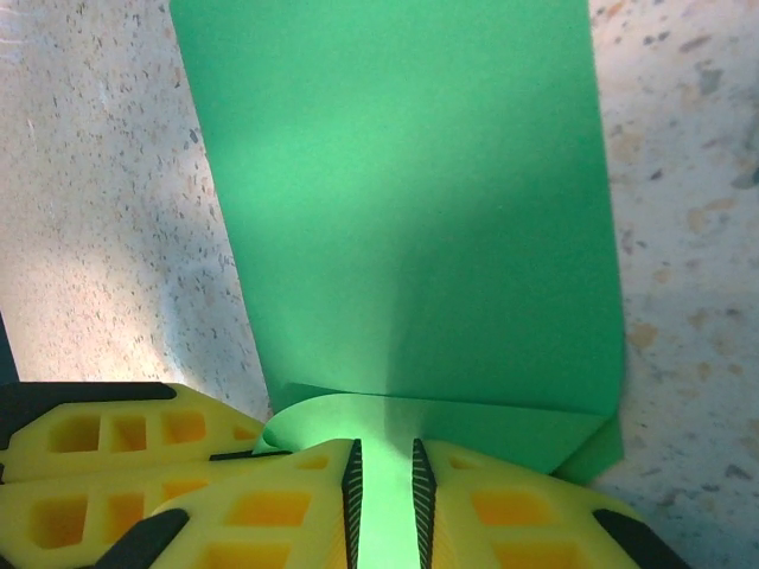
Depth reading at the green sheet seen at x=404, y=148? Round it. 8 cm
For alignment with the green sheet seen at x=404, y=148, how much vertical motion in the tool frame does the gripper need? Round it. up: 6 cm
